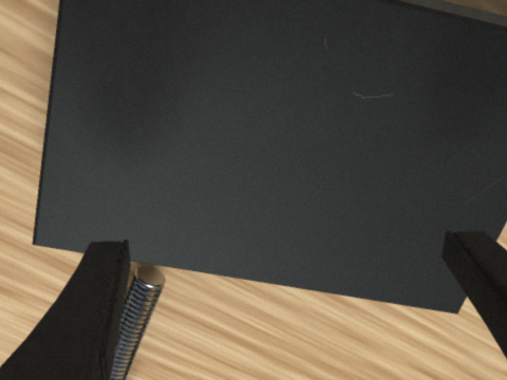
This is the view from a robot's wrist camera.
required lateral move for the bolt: left
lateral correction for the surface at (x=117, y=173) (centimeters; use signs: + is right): -3.1
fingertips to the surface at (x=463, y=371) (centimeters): 10.3
